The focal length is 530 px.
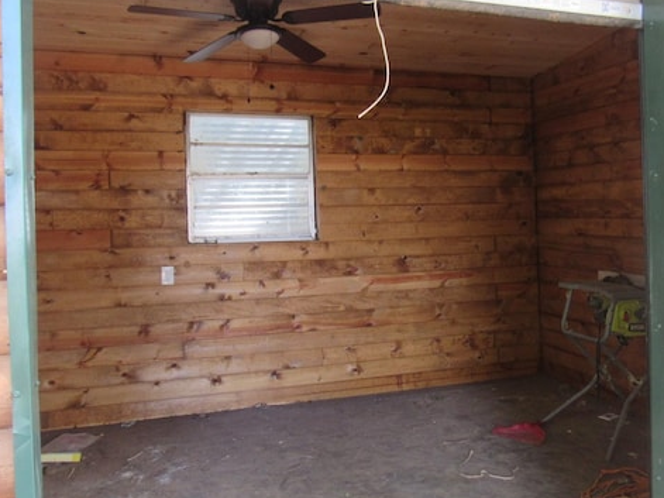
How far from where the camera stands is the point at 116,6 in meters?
3.01

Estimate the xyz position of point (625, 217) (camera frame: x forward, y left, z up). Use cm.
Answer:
(365, -210, 22)

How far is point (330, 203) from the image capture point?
419 cm

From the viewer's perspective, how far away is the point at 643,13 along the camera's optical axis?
60.5 inches

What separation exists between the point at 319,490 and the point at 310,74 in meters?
2.90

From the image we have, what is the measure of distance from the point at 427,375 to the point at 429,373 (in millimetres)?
26

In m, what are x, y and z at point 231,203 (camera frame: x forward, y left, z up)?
(4.05, 0.74, 0.34)

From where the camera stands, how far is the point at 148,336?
13.0 feet

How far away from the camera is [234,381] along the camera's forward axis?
4100 mm

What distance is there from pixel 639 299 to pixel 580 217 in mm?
1314

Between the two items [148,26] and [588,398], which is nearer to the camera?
[148,26]

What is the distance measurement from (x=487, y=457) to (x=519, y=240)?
2139 mm

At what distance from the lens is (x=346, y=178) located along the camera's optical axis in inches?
166

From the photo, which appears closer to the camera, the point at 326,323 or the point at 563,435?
the point at 563,435

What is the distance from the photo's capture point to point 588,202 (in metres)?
4.01

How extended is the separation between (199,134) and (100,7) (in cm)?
113

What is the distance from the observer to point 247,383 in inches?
162

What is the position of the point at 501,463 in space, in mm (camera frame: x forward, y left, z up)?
(2997, -957, -1206)

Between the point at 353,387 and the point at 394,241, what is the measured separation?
1203mm

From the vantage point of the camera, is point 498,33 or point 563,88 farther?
point 563,88

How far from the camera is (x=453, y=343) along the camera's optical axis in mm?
4493
